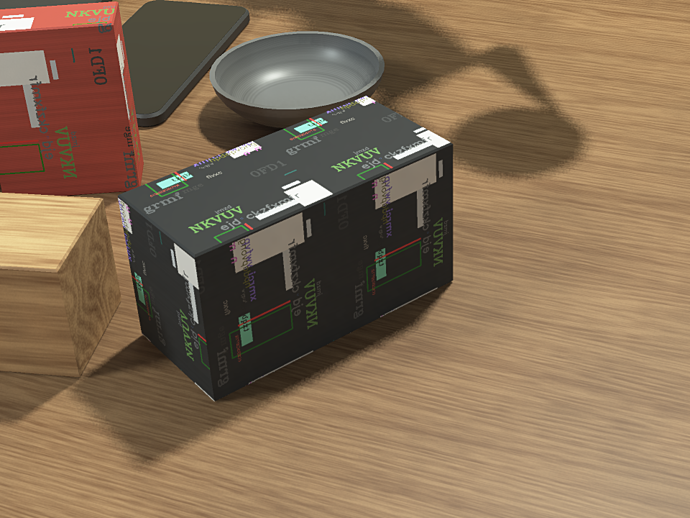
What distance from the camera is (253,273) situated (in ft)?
1.650

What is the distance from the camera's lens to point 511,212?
628mm

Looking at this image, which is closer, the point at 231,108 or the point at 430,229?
the point at 430,229

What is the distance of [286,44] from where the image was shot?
2.476 ft

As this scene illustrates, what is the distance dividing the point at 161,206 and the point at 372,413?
0.118 metres

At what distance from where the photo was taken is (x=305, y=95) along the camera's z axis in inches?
28.88

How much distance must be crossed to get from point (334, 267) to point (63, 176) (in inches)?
7.57

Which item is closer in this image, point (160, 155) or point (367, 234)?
point (367, 234)

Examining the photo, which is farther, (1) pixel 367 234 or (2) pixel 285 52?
(2) pixel 285 52

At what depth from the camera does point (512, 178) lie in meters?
0.655

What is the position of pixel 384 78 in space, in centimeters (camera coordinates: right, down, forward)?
(2.3, -10.7, 75.6)

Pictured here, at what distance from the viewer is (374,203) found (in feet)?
1.733

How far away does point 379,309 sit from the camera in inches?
22.02

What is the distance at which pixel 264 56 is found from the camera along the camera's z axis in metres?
0.752

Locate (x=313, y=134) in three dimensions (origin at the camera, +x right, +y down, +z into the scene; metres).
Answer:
(-0.014, -0.054, 0.553)

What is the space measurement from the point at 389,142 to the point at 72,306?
0.149 m

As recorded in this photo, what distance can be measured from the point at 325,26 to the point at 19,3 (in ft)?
0.674
